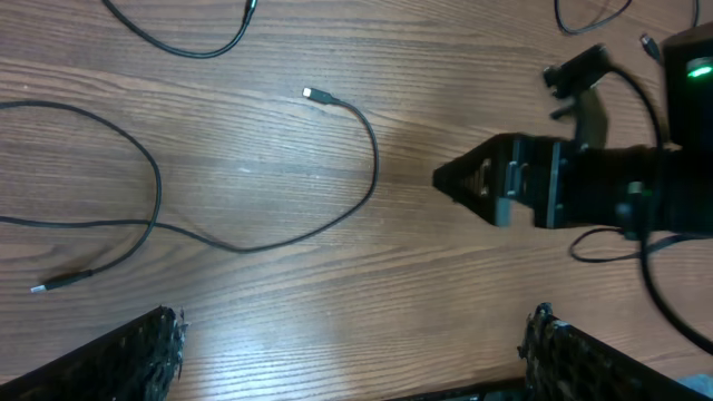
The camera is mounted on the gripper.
> For this image, determine the depth of point 611,324. In cm, please.
62.2 centimetres.
> Estimate the distance between the camera and point 243,316. In cm, please.
39.8 centimetres.
> Can you tell how far point 231,114 is from the camera? In cm, please.
37.4 centimetres.
> Check which of point 538,184 and point 490,323 is farther from the camera.
Point 490,323.
> How far away does point 447,97 sit from the point where this was shot? In cm, please.
46.4 centimetres.
